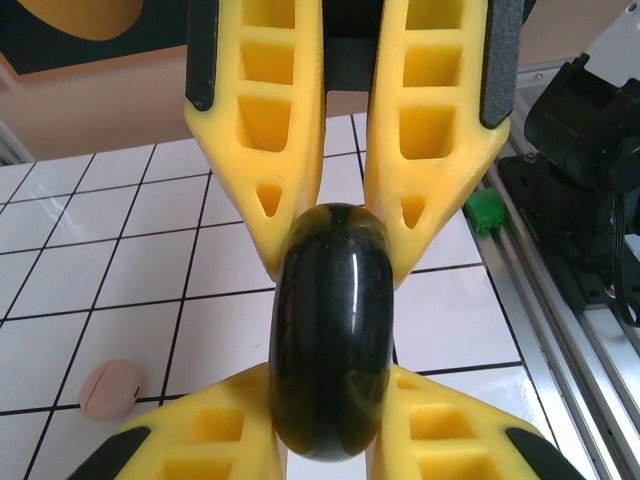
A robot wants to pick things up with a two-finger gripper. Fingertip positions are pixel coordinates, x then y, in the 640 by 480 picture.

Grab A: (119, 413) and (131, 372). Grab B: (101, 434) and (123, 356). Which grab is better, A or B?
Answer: B

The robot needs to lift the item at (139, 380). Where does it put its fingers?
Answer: [[83, 430], [144, 355]]

